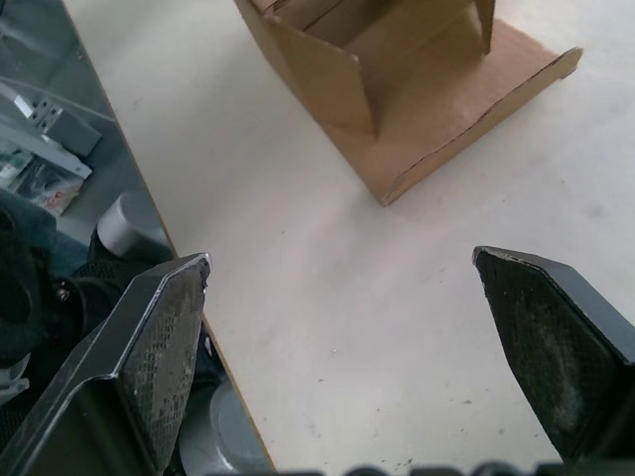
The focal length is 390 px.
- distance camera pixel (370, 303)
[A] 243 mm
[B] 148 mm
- [B] 148 mm
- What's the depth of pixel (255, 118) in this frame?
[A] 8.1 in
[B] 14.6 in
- [A] 8.1 in
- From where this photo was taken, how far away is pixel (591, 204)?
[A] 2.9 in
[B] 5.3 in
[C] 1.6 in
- [B] 5.3 in
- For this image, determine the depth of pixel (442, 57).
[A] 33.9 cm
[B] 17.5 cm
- [B] 17.5 cm
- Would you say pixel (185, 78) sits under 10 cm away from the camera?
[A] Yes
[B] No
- [B] No
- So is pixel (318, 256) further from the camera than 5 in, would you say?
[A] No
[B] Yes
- [B] Yes
